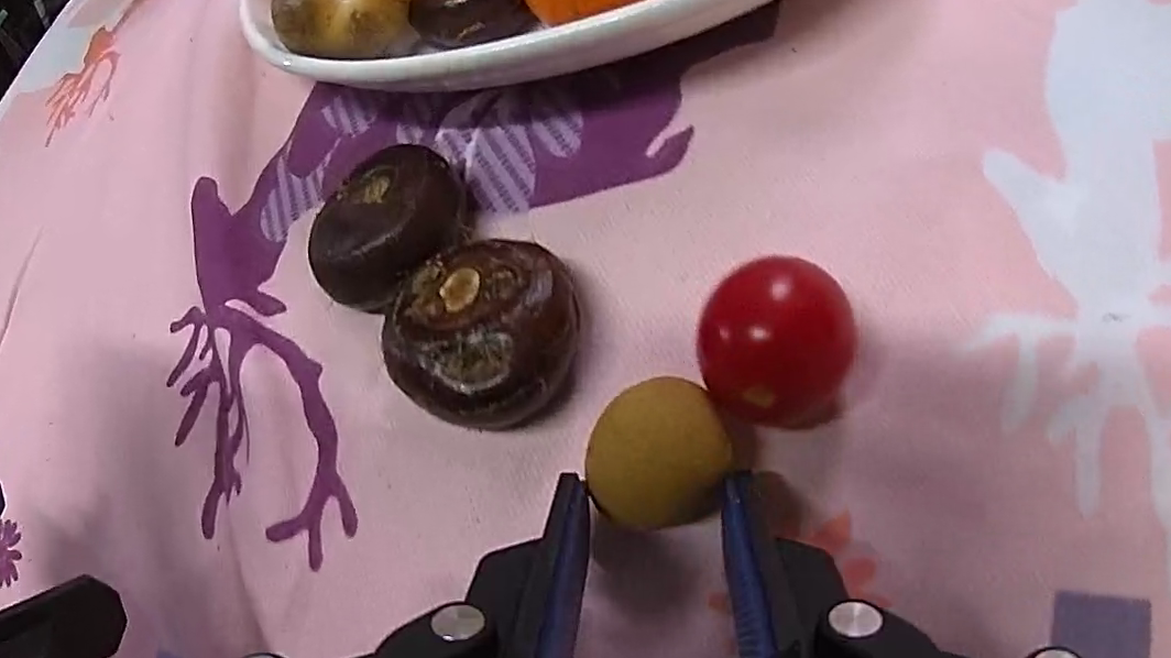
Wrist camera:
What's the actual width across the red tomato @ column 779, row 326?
approximately 28 mm
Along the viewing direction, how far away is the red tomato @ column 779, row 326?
approximately 116 mm
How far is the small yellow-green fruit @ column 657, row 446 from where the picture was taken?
approximately 116 mm
